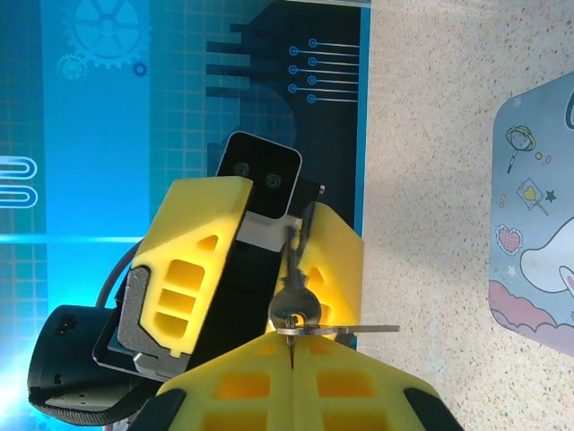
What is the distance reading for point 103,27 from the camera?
65.0 cm

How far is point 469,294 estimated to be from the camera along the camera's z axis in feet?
1.122

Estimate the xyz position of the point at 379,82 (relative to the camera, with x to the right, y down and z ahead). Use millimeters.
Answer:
(152, -228, 582)

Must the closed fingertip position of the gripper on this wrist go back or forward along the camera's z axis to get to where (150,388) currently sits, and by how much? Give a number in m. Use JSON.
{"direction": "forward", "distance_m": 0.103}

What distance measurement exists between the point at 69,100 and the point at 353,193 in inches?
22.82

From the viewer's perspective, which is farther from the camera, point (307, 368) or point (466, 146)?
point (466, 146)

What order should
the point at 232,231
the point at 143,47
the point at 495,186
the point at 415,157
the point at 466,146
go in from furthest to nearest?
the point at 143,47, the point at 415,157, the point at 466,146, the point at 495,186, the point at 232,231

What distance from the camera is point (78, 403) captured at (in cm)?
19.2

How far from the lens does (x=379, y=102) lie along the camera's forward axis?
580 millimetres

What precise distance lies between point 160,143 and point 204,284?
0.639 meters

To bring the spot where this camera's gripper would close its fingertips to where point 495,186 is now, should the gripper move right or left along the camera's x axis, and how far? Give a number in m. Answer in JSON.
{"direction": "right", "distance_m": 0.120}

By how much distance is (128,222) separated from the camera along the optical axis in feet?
2.238

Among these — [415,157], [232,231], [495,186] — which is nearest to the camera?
[232,231]

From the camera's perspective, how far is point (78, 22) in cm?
64.4

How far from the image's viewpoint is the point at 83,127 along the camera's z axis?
2.165ft

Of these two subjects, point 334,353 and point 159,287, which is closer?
point 334,353

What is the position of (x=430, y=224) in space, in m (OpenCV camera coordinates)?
(0.169, 0.007, 0.419)

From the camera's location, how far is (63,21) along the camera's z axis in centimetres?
64.1

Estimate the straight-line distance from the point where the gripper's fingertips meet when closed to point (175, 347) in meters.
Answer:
0.048

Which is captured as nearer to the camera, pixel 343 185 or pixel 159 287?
pixel 159 287

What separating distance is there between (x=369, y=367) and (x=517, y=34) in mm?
331

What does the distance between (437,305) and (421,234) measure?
0.289ft

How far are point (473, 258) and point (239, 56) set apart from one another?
0.569 m

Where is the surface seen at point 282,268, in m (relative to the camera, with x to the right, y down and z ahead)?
(-0.003, 0.024, 0.172)

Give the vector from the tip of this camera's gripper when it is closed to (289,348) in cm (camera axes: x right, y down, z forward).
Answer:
(-0.1, -0.5, -1.3)

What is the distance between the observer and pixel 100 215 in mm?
675

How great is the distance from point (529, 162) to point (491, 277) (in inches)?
2.75
